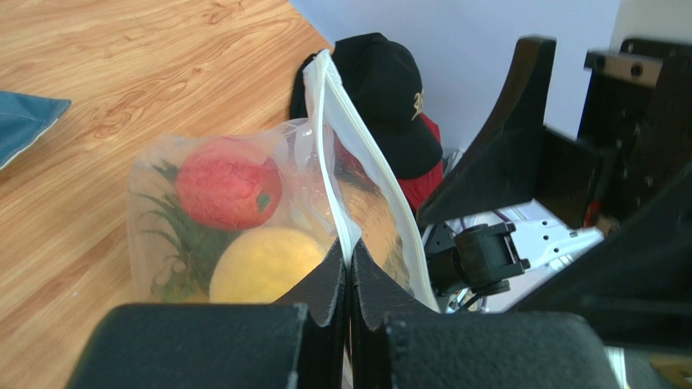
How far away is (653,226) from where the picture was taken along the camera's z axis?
0.11m

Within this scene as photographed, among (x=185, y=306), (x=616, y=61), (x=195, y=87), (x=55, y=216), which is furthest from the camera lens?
(x=195, y=87)

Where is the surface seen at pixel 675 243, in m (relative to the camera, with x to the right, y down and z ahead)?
(0.105, 0.015, 0.112)

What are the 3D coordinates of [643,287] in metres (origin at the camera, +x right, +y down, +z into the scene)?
(0.105, 0.032, 0.124)

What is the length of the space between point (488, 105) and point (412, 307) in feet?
2.22

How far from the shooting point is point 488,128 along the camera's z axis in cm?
20.4

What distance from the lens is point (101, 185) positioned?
347 millimetres

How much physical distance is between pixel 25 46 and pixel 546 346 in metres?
0.51

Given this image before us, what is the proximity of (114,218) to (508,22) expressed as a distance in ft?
2.03

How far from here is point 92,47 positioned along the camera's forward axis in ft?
1.30

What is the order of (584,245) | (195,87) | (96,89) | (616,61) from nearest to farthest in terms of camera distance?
(616,61)
(96,89)
(584,245)
(195,87)

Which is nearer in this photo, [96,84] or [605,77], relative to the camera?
[605,77]

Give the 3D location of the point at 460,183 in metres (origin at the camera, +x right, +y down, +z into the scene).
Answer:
(0.064, -0.008, 0.206)

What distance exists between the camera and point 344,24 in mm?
657

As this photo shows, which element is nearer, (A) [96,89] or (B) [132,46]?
(A) [96,89]

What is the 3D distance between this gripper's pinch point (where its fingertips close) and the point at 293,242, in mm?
58

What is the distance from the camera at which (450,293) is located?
1.696ft

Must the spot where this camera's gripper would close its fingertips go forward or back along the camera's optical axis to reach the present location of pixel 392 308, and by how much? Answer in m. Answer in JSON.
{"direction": "back", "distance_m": 0.073}

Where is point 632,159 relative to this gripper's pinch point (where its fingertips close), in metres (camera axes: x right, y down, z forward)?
(0.129, -0.037, 0.009)

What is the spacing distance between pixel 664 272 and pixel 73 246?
0.41m

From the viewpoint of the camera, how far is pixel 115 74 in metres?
0.40

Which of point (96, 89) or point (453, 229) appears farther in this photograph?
point (453, 229)

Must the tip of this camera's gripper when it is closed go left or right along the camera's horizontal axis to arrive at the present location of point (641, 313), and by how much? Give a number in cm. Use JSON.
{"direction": "right", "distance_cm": 11.1}

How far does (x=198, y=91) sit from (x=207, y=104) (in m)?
0.02

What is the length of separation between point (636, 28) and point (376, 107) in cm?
36.8

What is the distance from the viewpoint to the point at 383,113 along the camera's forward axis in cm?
51.7

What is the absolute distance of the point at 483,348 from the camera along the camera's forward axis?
31mm
